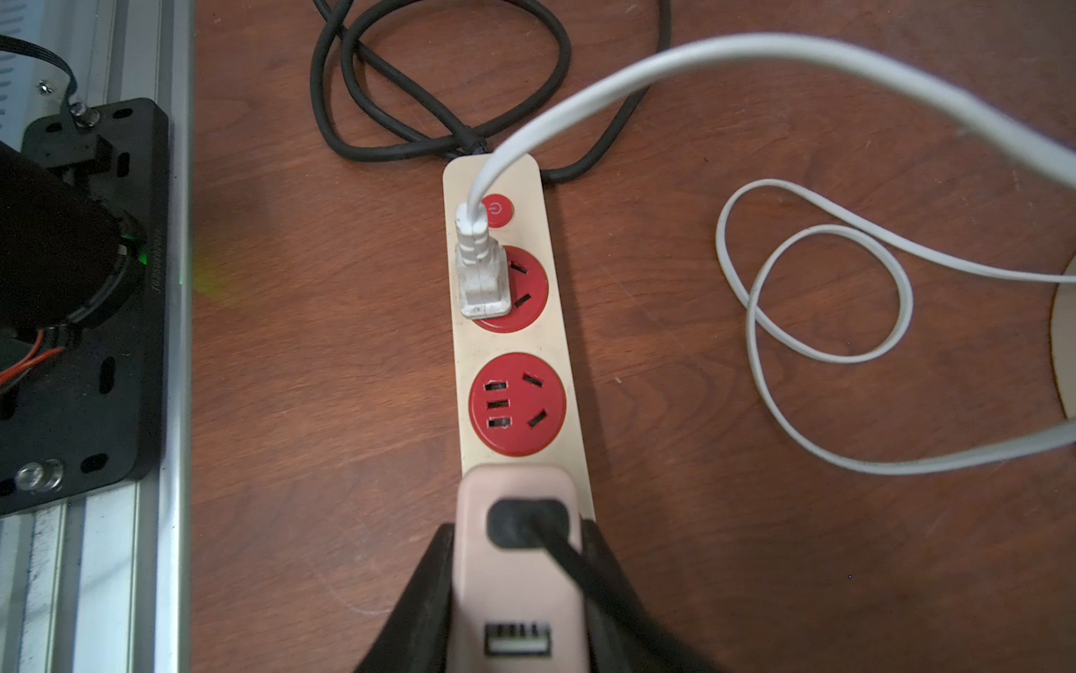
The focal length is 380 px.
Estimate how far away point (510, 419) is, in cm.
13.8
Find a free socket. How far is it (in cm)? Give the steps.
Location: (516, 402)
Edge pixels: (468, 404), (566, 404)
Span in pixels = 566 - 468 = 98 px
Physical span: about 3.6 cm
Distance = focal length * physical span / span in pixels = 380 * 3.6 / 98 = 14.0 cm
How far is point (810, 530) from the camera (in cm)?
15.4
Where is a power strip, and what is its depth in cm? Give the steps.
Location: (559, 326)
Edge pixels: (454, 350), (565, 332)
Span in pixels = sqrt((565 - 454)^2 + (350 - 332)^2) = 112 px
Physical span: about 4.4 cm
Distance = focal length * physical span / span in pixels = 380 * 4.4 / 112 = 14.9 cm
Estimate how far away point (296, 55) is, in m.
0.228
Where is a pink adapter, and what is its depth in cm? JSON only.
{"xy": [519, 581], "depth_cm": 7.1}
